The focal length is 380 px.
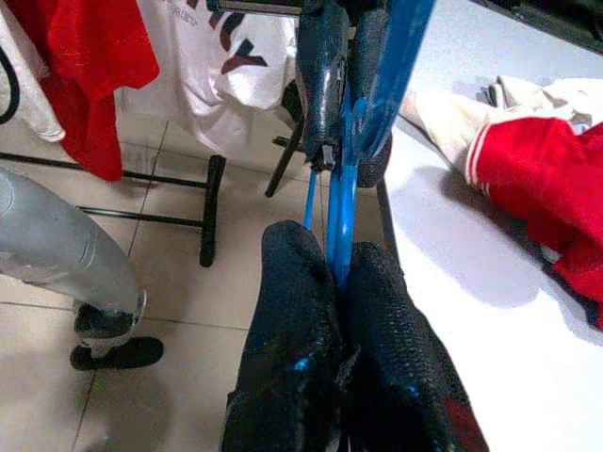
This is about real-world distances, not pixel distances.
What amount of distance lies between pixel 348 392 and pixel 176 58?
63.6 centimetres

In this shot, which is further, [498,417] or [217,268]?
[217,268]

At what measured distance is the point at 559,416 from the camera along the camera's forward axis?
0.934 feet

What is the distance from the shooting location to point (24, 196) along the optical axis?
0.383m

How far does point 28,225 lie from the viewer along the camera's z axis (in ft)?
1.265

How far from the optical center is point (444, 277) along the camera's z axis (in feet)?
1.048

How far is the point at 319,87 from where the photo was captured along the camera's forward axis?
0.344 feet

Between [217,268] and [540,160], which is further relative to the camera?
[217,268]

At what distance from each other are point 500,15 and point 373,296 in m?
0.942

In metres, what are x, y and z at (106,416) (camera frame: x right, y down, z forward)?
(-0.399, 0.403, 0.786)

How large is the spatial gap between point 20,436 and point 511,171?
940mm

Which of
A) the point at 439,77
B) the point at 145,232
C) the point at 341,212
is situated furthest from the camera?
the point at 145,232

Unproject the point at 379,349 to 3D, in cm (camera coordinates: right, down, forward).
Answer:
(1.3, 2.0, 6.0)

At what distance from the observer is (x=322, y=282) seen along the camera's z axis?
0.071m

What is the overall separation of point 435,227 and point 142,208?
36.97 inches

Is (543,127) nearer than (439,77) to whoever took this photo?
Yes

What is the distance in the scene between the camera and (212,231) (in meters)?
1.067

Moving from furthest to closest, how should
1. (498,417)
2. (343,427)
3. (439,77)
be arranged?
1. (439,77)
2. (498,417)
3. (343,427)

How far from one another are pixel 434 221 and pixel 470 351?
118 mm

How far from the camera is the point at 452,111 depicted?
419 millimetres

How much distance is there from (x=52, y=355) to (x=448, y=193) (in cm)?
86.9

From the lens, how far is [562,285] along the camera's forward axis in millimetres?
367

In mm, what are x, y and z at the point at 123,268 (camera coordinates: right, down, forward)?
(-266, 71, 573)
